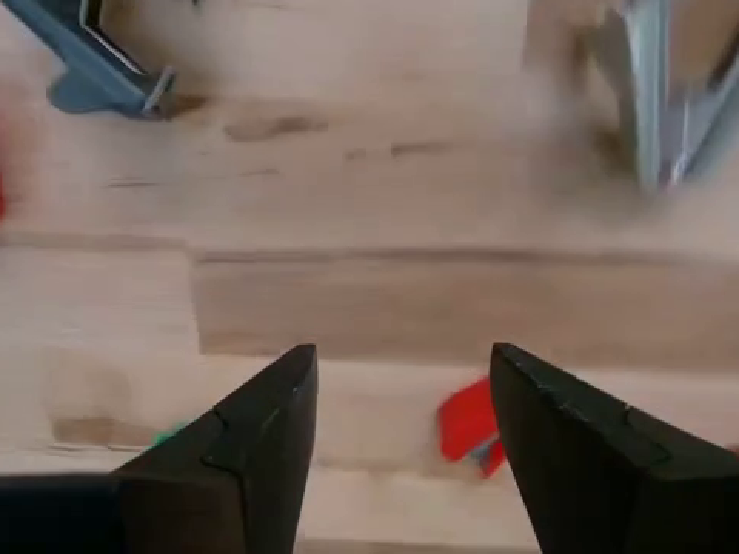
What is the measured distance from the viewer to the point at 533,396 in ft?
0.275

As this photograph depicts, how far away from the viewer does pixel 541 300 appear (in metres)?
0.172

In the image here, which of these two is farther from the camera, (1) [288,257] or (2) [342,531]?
(2) [342,531]

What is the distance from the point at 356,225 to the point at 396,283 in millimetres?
25

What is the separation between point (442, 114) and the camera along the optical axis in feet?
0.493

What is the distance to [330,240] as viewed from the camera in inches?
6.57

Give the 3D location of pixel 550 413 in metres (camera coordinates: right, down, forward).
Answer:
(0.029, 0.022, 0.079)

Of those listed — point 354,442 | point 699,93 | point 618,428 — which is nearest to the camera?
point 618,428

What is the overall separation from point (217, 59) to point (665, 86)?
0.419ft

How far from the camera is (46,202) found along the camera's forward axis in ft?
0.545

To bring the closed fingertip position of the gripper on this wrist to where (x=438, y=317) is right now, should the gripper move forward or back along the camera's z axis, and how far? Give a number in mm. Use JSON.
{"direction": "forward", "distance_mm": 67}

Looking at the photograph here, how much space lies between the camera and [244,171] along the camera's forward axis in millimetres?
159

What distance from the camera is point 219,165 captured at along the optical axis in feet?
0.521

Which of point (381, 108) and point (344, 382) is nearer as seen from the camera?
point (381, 108)

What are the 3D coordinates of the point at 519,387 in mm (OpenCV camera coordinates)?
(27, 20, 89)

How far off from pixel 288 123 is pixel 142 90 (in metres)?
0.042

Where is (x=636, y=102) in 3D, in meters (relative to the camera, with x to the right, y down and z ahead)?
(0.075, -0.049, 0.139)

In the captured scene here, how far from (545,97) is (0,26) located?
6.44 inches

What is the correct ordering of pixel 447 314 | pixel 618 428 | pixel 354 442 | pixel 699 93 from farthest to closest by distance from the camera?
pixel 354 442
pixel 447 314
pixel 699 93
pixel 618 428

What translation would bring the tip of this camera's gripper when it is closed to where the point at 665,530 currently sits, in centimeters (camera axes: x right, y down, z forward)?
(2.3, 0.9, -5.5)

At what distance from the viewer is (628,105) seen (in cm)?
14.4

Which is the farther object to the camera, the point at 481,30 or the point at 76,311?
the point at 76,311

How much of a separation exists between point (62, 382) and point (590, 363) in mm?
201

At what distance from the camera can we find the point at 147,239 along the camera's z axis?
170mm

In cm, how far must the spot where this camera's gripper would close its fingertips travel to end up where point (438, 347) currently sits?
7.3

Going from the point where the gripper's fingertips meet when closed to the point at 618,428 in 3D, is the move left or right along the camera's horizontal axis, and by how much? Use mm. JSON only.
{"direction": "right", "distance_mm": 25}
